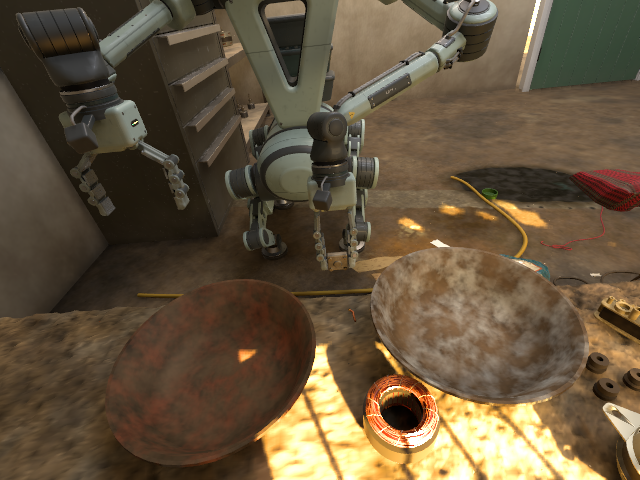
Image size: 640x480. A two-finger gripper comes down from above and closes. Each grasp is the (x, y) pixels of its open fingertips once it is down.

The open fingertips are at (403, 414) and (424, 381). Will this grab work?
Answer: No

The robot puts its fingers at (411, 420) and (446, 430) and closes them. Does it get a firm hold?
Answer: Yes

